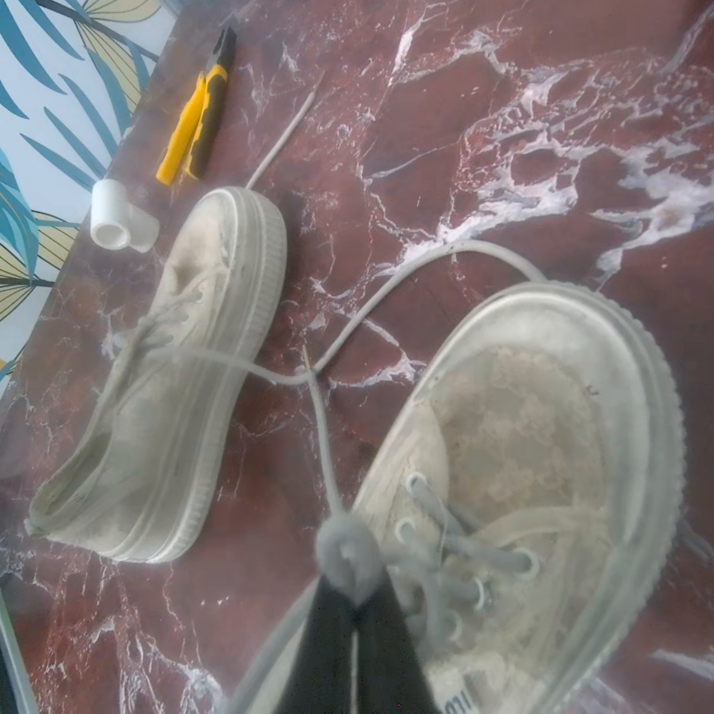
**A robot must reject the incorrect claim about distance to the camera. Which does it reject: the knot at [350, 561] is nearer or the shoe at [124, 501] is nearer?**
the shoe is nearer

**If the shoe at [124, 501] switched sides relative to the gripper, would it end up on the camera's left?**
no

**To separate the shoe at [124, 501] from the gripper, is it good advice to move the shoe at [124, 501] toward the camera image's left?**
yes

